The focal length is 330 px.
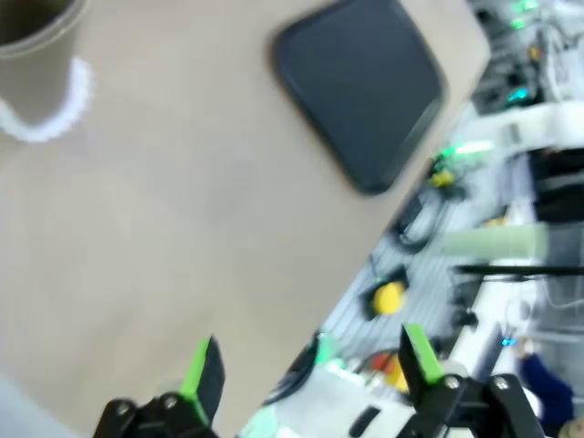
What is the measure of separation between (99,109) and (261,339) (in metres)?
0.30

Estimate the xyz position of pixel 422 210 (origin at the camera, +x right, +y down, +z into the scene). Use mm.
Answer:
(303, -68, 771)

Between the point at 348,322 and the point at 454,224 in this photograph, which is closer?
the point at 348,322

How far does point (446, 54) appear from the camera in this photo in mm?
600

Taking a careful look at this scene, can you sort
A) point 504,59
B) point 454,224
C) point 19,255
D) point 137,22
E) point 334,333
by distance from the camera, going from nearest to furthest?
point 19,255
point 137,22
point 334,333
point 454,224
point 504,59

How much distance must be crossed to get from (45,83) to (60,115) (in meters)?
0.04

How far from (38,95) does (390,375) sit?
2.466ft

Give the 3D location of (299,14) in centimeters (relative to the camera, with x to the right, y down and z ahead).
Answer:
(0.1, -30.9, 38.3)

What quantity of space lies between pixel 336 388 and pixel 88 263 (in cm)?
44.4

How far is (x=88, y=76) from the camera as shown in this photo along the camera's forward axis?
0.801ft

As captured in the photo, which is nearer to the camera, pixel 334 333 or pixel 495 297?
pixel 334 333

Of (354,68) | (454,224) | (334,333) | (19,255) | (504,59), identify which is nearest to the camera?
(19,255)

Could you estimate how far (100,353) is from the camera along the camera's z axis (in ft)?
0.84

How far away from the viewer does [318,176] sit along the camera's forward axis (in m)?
0.41

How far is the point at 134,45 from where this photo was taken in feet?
0.88

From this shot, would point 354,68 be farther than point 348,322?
No

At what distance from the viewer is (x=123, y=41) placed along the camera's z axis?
0.855 ft

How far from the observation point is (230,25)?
32.9 cm

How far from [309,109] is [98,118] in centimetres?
24.5

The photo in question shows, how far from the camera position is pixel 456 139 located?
86.0 cm

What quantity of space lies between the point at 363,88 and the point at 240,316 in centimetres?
35.8

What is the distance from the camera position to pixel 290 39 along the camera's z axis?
0.37m

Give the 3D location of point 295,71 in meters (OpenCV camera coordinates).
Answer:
(-0.005, -0.208, 0.376)
